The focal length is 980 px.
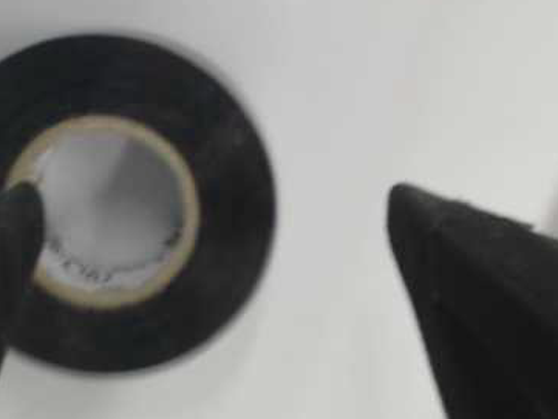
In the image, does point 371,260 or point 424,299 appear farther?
point 371,260

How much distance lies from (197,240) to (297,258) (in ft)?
0.107

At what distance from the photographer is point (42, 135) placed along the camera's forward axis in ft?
0.600

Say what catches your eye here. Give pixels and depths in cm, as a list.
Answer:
- black tape roll (229, 214): 18.8 cm

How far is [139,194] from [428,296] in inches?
2.82

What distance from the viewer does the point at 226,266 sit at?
0.626 ft

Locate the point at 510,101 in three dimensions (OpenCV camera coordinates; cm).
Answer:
(4.9, -2.3, 21.0)

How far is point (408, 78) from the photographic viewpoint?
0.680ft

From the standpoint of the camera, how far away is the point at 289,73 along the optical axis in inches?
8.08

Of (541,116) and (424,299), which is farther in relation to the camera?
(541,116)

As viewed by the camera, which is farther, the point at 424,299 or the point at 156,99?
the point at 156,99

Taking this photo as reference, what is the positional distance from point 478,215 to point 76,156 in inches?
3.32

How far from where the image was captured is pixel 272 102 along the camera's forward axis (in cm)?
20.7

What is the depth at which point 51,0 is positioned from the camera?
0.652 ft

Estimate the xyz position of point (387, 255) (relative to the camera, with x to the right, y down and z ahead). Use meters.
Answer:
(0.023, 0.010, 0.216)

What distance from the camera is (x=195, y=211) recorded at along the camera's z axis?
0.188 metres

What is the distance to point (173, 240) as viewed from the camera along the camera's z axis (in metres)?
0.194

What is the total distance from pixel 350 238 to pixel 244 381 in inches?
1.57
